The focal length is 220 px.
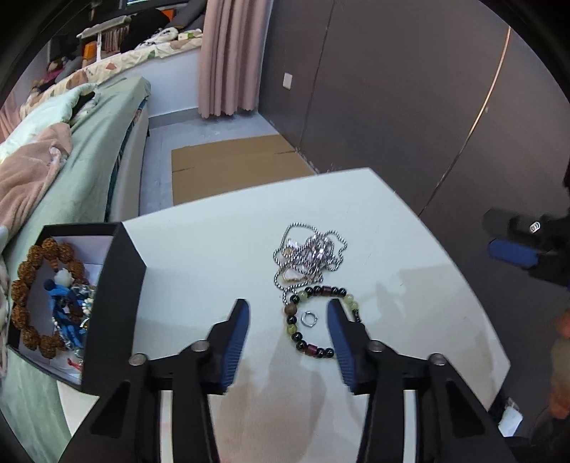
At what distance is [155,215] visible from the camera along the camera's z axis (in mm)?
201

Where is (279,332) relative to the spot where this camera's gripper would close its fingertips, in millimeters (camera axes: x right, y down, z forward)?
(-5, 28, 25)

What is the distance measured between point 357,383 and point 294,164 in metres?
1.109

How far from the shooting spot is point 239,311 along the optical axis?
10.4 cm

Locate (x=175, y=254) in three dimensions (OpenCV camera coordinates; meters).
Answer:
(-0.100, 0.006, 0.180)

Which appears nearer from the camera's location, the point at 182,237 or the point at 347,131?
the point at 182,237

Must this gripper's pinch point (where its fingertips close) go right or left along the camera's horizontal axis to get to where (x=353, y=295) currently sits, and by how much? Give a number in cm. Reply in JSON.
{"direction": "right", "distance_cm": 5.9}

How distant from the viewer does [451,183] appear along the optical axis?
1.502ft

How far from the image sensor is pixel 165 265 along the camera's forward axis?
17.2cm

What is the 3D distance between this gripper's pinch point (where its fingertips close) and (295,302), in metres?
0.039

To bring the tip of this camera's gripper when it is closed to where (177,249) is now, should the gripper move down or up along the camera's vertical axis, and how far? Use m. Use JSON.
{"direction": "up", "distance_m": 0.034}

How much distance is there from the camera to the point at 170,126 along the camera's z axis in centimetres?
123.5

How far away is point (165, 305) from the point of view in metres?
0.151

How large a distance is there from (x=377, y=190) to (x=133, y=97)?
3.396 ft

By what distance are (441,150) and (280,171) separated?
2.413ft

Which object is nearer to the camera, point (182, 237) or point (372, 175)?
point (182, 237)

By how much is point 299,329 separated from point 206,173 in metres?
0.964

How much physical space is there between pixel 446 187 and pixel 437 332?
1.627ft

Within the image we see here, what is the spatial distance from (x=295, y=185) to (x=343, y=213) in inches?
2.64

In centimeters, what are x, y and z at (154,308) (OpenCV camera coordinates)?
(-10.5, 4.9, 14.7)

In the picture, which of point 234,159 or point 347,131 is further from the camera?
point 234,159

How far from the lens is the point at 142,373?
0.055 m

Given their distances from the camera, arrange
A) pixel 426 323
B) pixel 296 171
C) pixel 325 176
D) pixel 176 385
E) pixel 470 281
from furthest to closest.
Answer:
1. pixel 296 171
2. pixel 470 281
3. pixel 325 176
4. pixel 426 323
5. pixel 176 385

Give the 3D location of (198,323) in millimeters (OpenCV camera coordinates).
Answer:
(-66, 57, 149)

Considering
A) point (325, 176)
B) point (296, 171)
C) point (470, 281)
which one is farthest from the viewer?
point (296, 171)

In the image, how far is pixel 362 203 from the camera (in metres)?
0.257

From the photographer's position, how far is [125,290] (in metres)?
0.125
